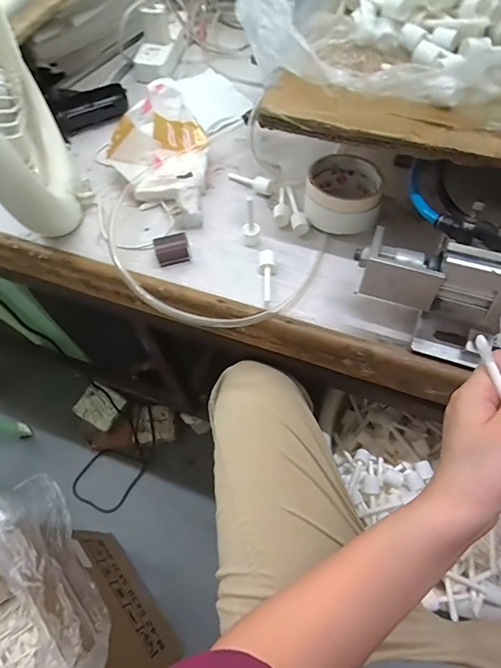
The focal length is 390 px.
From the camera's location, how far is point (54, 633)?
482mm

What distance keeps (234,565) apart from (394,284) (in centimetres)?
30.5

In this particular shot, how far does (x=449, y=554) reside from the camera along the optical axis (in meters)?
0.23

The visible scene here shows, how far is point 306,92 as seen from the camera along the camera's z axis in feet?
1.17

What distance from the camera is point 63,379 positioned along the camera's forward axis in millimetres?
1034

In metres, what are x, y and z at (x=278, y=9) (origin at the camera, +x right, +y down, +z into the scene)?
(0.025, -0.289, 0.347)

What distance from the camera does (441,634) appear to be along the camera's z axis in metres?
0.36

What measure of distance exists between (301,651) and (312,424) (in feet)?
0.70

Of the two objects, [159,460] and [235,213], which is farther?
[159,460]

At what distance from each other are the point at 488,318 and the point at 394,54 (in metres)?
0.26

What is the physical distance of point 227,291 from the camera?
0.43 meters

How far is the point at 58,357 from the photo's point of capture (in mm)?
1018

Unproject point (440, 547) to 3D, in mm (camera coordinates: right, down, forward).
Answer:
(115, 129, 234)

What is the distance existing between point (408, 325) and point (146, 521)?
2.836ft

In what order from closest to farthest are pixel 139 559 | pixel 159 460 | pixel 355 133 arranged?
pixel 355 133 → pixel 139 559 → pixel 159 460

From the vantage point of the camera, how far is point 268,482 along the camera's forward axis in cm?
37.5

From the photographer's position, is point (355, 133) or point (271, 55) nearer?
point (355, 133)

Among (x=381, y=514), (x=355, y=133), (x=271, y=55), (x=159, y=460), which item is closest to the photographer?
(x=355, y=133)

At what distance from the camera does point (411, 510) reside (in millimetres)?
246

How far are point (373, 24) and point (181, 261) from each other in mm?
300

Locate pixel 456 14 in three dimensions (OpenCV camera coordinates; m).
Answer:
(0.193, -0.299, 0.363)

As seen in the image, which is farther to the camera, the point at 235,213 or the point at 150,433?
the point at 150,433

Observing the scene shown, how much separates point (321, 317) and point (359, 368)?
6.6cm
